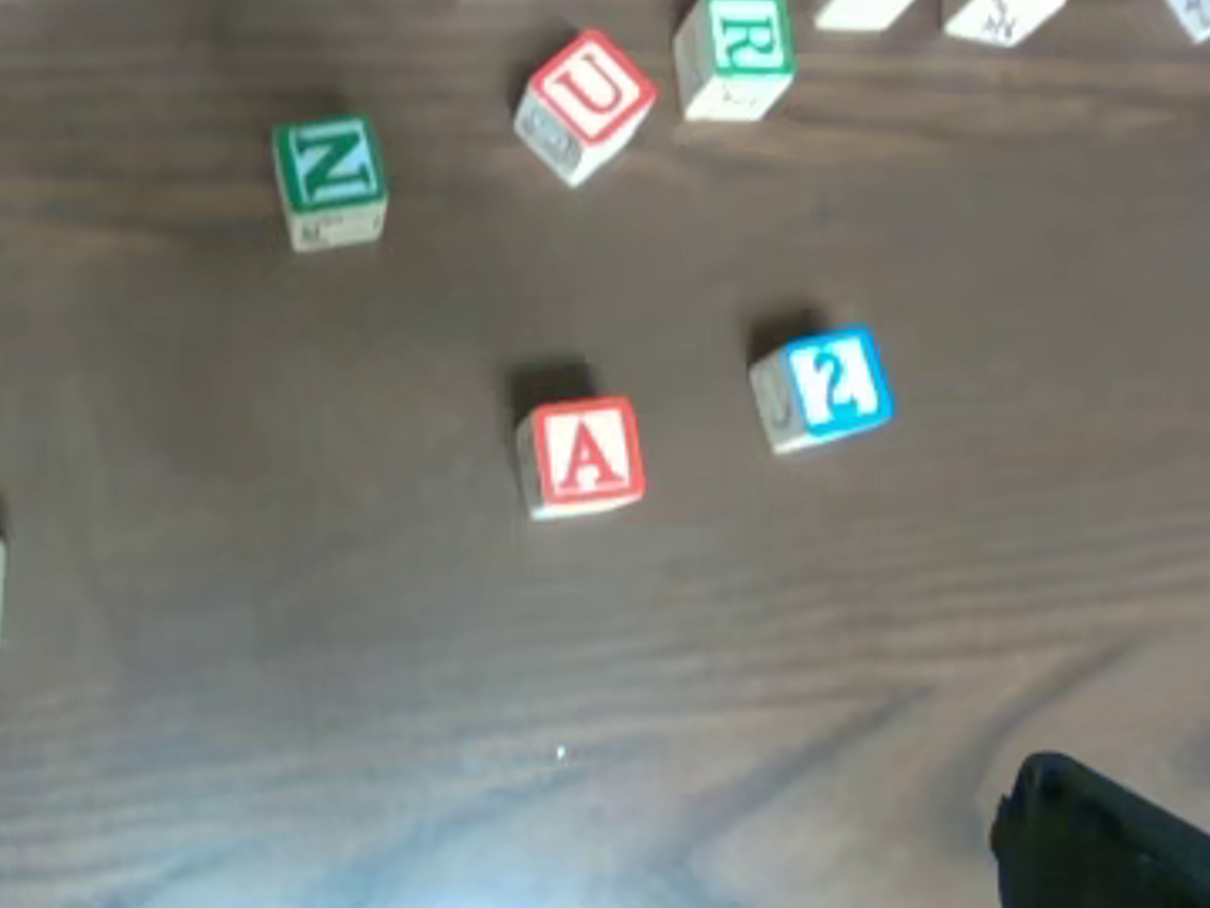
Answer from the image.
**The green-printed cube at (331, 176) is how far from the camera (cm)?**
About 32.0cm

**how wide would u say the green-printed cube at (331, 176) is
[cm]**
About 3.1cm

